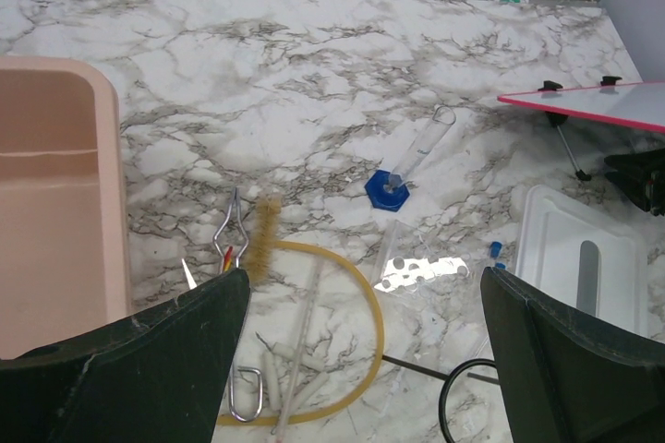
Taking the gripper as zero, is the blue cap near column 495, row 251's sideways error toward the camera's left or right? -> right
To get the pink rectangular plastic tub near column 60, row 268 out of the picture by the longest sideways route, do I slide it left or right? -> right
Would the pink rectangular plastic tub near column 60, row 268 mostly fit inside a crop of the image's right half? -> no
If an object at the centre and the blue cap near column 495, row 251 were listed from left to right, would the blue cap near column 495, row 251 be listed before or after the centre object? -> after
